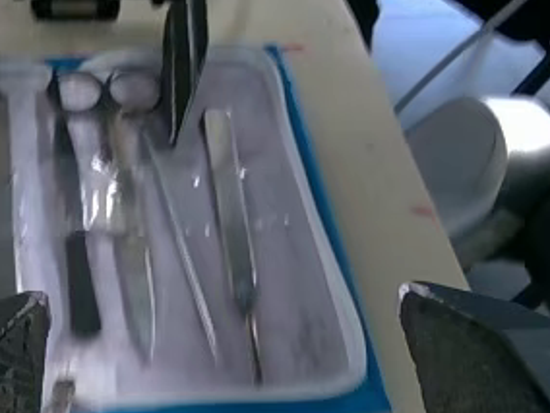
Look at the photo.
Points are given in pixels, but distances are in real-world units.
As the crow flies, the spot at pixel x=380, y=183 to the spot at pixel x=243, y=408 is 10.6 cm.
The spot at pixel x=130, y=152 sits 26.6 cm from the camera.
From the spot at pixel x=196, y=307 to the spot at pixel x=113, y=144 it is 7.5 cm.
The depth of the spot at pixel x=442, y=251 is 26.0 cm.
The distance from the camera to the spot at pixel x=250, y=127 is 28.2 cm.
